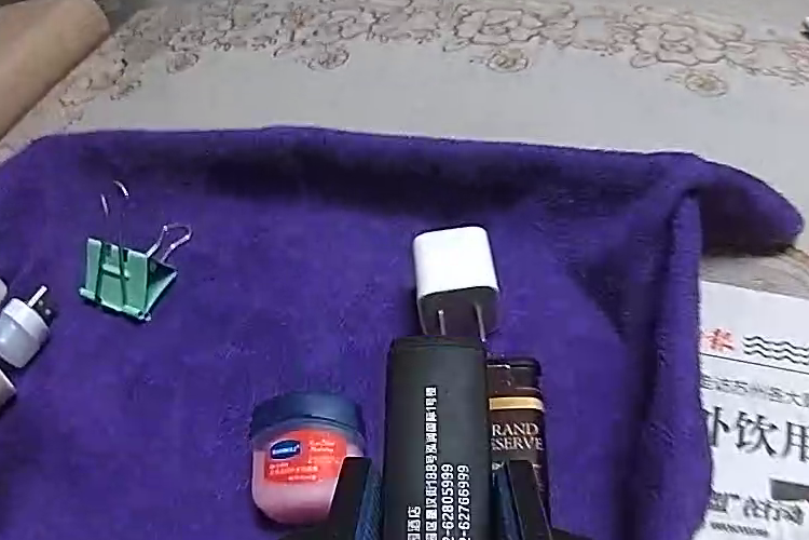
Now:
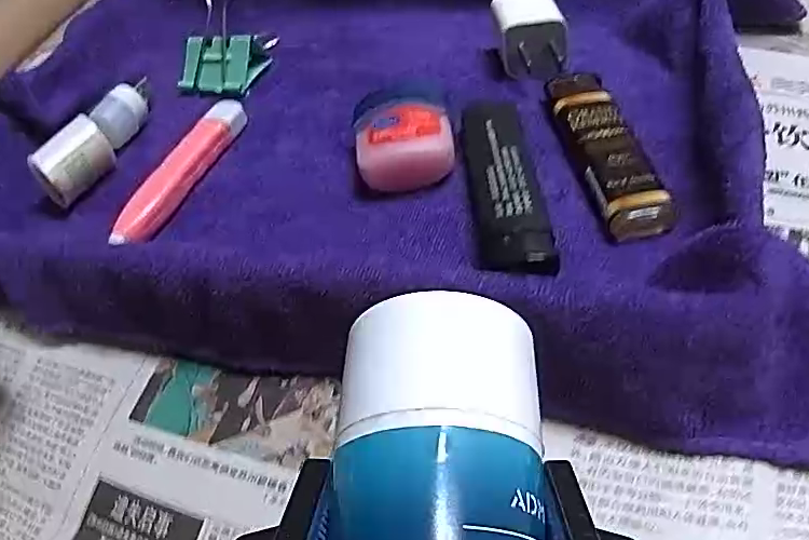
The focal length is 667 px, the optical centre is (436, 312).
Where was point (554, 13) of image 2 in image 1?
[485, 269]
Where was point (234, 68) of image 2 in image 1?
[133, 288]
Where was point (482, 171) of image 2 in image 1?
hidden
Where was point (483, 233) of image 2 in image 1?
out of view
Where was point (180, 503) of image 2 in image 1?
out of view
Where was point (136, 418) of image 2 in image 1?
out of view
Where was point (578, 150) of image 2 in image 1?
hidden
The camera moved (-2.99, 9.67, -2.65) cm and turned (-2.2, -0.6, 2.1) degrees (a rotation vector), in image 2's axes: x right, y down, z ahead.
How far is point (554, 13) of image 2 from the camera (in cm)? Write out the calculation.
Match in image 1: (485, 269)
Lens distortion: too large to triangulate
Depth by eye ≈ 24.2 cm
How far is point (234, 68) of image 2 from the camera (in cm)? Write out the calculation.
Match in image 1: (133, 288)
Lens distortion: too large to triangulate
Depth by eye ≈ 28.1 cm
